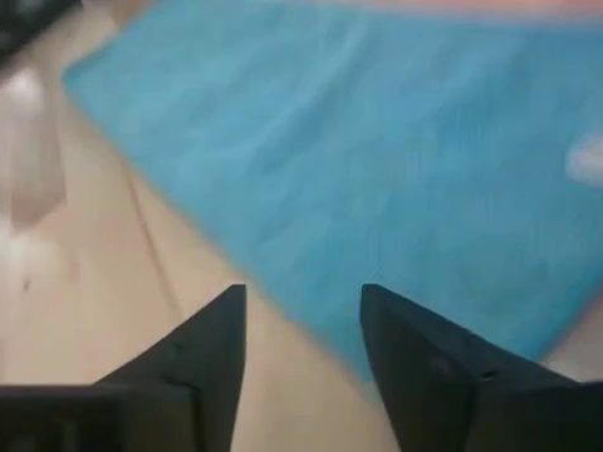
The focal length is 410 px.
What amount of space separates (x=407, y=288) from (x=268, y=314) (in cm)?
4.8

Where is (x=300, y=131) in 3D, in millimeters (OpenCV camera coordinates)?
(-1, -45, 194)

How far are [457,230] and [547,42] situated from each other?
92 millimetres

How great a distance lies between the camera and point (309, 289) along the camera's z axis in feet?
0.471

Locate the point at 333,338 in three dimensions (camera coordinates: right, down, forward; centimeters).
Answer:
(1.0, 3.6, 13.0)

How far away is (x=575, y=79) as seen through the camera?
15.2 centimetres

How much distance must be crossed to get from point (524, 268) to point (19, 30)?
0.642 meters

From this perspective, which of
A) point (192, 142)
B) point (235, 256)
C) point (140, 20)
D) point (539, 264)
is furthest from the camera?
point (140, 20)

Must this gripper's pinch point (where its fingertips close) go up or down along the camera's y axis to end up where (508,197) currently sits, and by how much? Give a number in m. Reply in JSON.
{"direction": "up", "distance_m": 0.028}

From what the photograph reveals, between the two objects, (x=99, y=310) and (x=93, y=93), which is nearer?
(x=99, y=310)

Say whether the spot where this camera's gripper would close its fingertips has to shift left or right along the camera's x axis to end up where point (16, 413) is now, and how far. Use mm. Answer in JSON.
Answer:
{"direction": "left", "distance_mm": 26}

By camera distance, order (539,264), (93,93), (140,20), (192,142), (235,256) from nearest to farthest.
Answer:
1. (539,264)
2. (235,256)
3. (192,142)
4. (93,93)
5. (140,20)

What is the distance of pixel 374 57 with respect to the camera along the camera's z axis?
8.06 inches

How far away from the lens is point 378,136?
0.173 m

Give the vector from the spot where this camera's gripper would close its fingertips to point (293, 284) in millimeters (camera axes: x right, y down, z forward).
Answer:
(-4, 2, 37)

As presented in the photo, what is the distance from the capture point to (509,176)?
0.140 metres

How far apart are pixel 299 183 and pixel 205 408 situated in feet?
0.407

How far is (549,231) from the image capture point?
4.91 inches

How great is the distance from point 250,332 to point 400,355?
0.231ft

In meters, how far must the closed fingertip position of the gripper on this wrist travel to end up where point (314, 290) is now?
0.033

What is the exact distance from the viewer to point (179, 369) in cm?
6.0

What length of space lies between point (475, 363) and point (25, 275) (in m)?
0.237

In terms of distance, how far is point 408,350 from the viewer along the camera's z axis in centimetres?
8.0

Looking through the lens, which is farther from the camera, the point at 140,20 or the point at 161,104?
the point at 140,20

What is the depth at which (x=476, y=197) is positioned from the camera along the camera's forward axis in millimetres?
140

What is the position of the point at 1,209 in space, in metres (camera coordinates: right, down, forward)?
(-0.216, -0.012, 0.275)

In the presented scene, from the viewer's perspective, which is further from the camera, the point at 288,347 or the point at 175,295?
the point at 175,295
